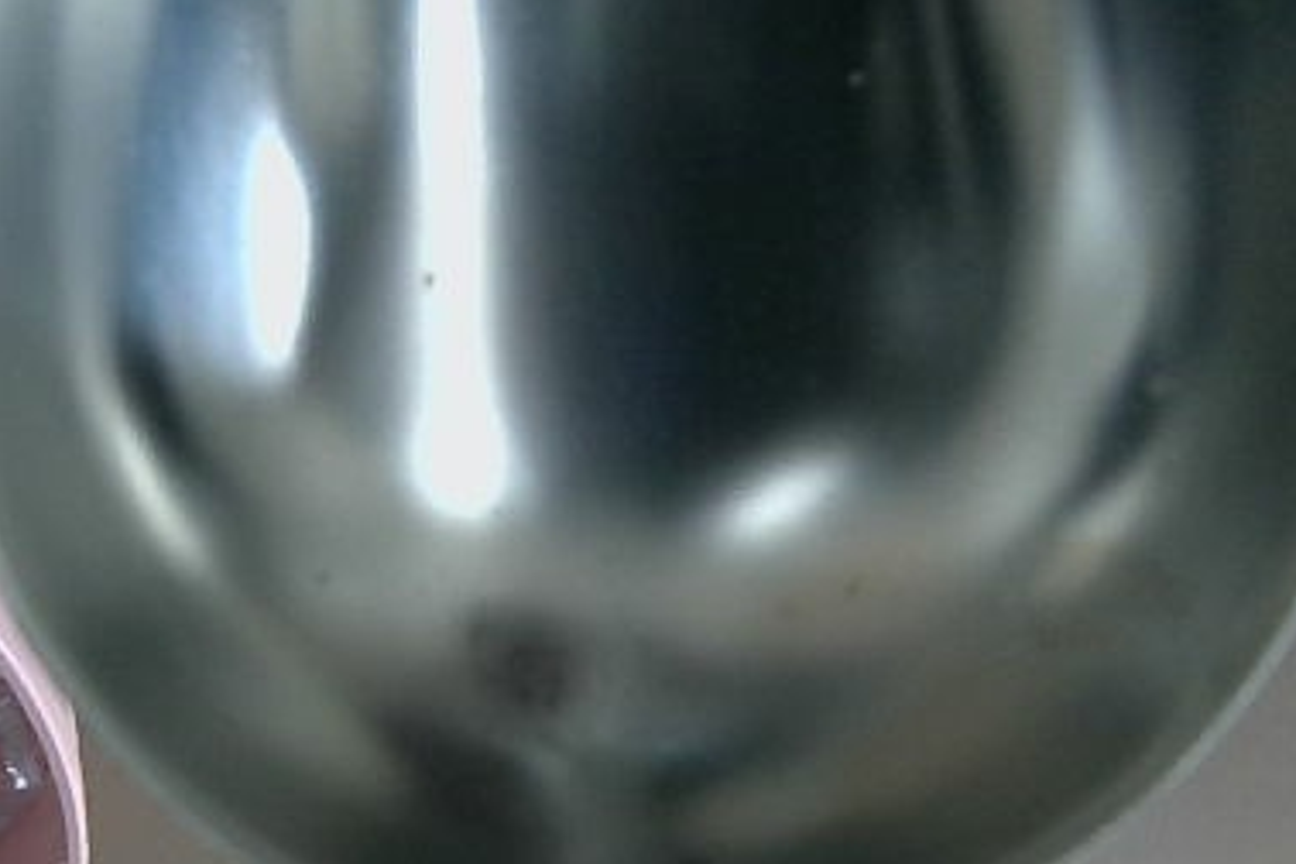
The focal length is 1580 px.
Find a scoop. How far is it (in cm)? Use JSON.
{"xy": [660, 368], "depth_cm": 15.6}
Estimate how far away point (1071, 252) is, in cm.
14.2
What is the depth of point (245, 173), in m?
0.151
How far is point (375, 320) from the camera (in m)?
0.156
